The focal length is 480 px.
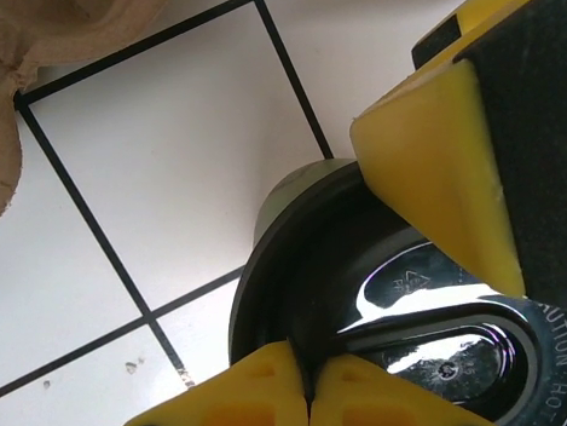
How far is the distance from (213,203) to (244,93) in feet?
0.155

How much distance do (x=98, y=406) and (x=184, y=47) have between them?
0.158 meters

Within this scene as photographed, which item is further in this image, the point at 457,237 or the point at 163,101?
the point at 163,101

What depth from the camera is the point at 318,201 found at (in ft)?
0.310

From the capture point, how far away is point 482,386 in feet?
0.340

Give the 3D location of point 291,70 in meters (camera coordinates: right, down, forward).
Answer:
(0.004, -0.058, 0.194)

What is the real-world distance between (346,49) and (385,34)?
0.018 metres

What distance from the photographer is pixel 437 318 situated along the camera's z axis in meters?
0.092

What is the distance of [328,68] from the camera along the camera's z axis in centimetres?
19.6

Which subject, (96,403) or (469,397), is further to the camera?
(96,403)

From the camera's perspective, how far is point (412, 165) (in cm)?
7.4

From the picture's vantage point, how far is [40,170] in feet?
0.624

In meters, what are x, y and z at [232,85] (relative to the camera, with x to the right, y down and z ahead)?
(-0.020, -0.052, 0.193)

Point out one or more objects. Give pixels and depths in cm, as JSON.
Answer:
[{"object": "lid", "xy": [463, 361], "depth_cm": 10.1}]

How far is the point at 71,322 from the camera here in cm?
20.5

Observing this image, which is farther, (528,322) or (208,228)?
(208,228)

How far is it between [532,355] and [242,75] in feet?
0.473

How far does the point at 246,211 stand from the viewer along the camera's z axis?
0.205 m
